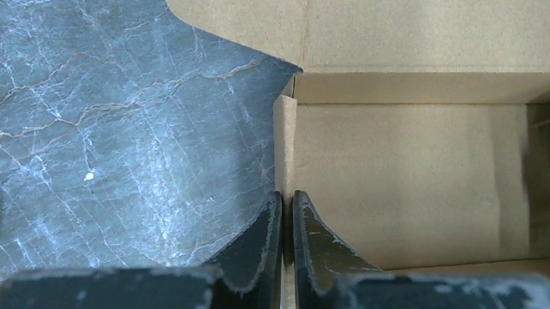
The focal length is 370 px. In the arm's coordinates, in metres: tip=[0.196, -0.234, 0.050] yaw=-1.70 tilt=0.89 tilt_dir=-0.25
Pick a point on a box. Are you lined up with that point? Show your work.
Box: at (445, 42)
Going straight down, the gripper lands at: (277, 191)
Gap right in the image ≈ 0.058 m
Gap up in the image ≈ 0.062 m
Image right, in the arm's axes = (cos(yaw), sin(yaw)) = (cos(-1.70), sin(-1.70)) = (-0.129, -0.992)
Image up, in the arm's axes = (-sin(yaw), cos(yaw)) = (0.992, -0.129)
Move = gap right · image right + gap up · image up = 0.058 · (-0.129, -0.992) + 0.062 · (0.992, -0.129) = (0.054, -0.066) m
Target = tip + move = (0.196, -0.234) + (0.054, -0.066) = (0.250, -0.300) m
Length of the move = √(0.054² + (-0.066)²) = 0.085 m
Lined up (within 0.02 m)? 0.085 ≥ 0.02, so no
